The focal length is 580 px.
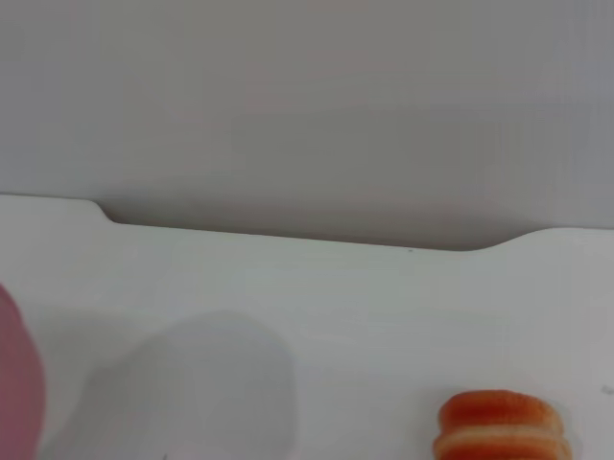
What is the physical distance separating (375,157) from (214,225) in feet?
0.590

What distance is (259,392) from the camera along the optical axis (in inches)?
13.37

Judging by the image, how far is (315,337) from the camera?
0.353 metres

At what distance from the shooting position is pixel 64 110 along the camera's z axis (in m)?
0.434

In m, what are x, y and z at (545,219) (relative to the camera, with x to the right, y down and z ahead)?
(0.145, -0.007, 0.366)

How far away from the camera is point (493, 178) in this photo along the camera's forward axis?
1.164 feet

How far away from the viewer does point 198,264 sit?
429 mm

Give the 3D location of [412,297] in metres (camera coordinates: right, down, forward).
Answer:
(0.060, 0.040, 0.352)

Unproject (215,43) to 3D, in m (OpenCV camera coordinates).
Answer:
(-0.057, -0.109, 0.339)

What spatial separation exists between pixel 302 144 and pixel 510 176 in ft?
0.431

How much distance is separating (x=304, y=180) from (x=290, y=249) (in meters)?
0.050

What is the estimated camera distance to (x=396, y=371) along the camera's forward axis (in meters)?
0.322

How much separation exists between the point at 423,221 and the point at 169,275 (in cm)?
18.9

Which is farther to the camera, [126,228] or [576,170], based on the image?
[126,228]

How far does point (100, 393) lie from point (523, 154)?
11.75 inches

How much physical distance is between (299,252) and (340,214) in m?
0.046

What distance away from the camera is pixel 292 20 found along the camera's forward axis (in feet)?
1.016

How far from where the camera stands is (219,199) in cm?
46.4

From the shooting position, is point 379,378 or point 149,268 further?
point 149,268

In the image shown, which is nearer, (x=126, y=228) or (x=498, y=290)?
(x=498, y=290)

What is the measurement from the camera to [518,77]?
0.973 ft
